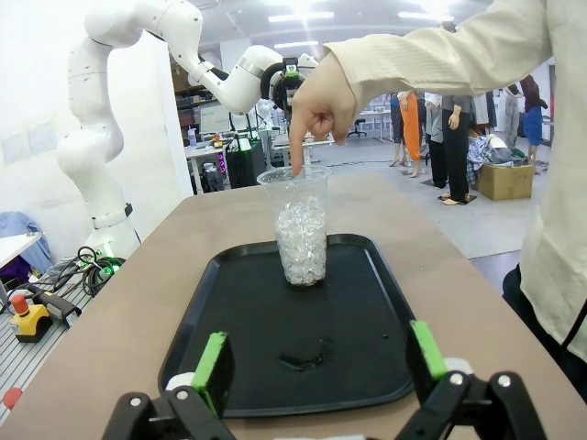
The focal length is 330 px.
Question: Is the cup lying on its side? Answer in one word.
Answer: No

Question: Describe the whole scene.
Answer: A clear plastic cup filled with clear, shiny pieces stands on a black tray on a brown table, and a person's hand reaches down to its rim. A white robot arm stands to the left, and gripper fingers with green parts show at the bottom edge. Behind the table is a bright room with desks, clothed figures and a cardboard box.

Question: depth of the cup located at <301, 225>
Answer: 38.7 centimetres

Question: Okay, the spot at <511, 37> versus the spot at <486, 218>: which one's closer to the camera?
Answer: the spot at <511, 37>

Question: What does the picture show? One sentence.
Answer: A person points a finger down at a clear cup of shiny pieces on a black tray, with a white robot arm nearby.

